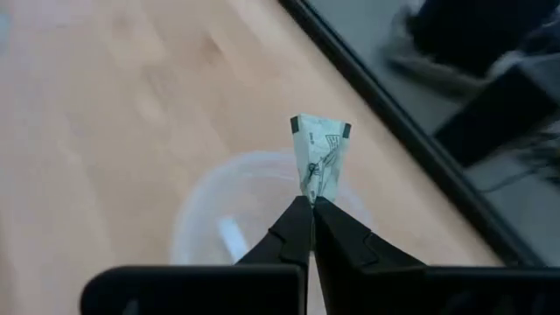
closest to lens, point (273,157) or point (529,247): Point (273,157).
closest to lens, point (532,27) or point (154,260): Point (154,260).
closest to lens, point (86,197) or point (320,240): Point (320,240).
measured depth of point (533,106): 1.141 m.
